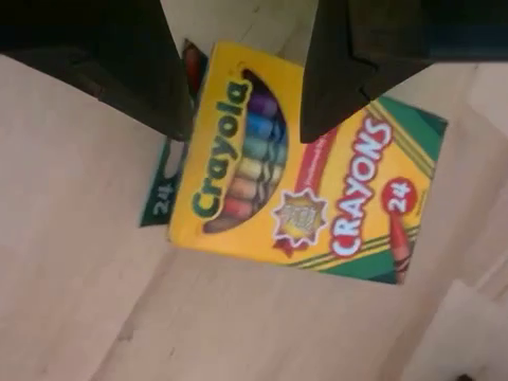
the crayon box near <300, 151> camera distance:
0.117 m
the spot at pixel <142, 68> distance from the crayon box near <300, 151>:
0.059 m
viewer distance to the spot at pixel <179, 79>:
0.095 m
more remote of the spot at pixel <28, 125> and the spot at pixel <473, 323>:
the spot at pixel <473, 323>
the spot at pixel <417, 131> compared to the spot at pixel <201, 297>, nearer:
the spot at pixel <417, 131>
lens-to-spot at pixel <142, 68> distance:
0.075 m
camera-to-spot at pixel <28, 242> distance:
0.135 m
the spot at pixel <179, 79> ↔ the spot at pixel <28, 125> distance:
0.072 m
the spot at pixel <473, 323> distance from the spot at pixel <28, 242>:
0.219 m
